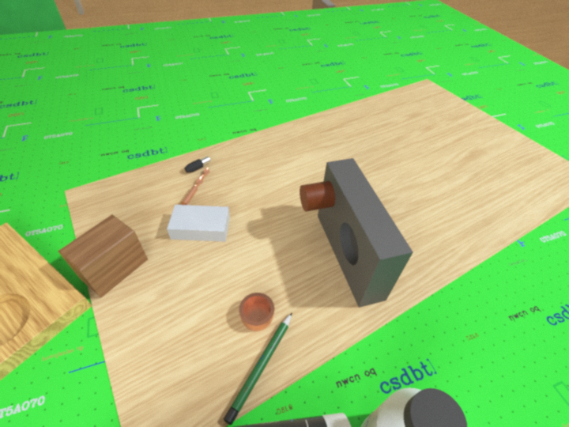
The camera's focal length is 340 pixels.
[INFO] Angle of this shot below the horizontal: 48°
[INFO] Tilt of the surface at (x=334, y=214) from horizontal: 90°
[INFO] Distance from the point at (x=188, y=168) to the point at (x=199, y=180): 1.0 in
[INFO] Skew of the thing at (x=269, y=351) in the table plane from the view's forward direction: 27°
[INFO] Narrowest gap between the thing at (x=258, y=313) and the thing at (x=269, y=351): 0.3 in
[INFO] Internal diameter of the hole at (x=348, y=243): 1.7 in
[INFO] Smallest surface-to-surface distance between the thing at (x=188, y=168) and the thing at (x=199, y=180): 0.3 in
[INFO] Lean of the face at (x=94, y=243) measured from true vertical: 90°
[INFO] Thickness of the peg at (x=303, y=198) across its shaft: 1.1 in
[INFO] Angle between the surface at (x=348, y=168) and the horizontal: 0°
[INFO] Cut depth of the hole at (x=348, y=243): 0.4 in
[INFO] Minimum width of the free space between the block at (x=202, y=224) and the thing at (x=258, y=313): 3.1 in
